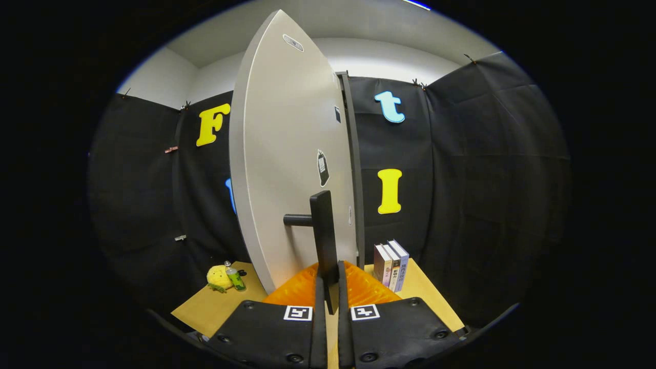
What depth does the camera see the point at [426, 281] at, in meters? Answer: 0.530 meters
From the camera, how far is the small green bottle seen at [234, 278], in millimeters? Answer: 552 millimeters
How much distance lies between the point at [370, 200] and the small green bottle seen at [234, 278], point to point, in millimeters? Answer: 827 millimeters
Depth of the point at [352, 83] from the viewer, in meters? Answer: 0.830 meters
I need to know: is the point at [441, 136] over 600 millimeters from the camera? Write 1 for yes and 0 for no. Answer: 1
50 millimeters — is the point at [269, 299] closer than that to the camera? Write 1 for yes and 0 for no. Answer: 0
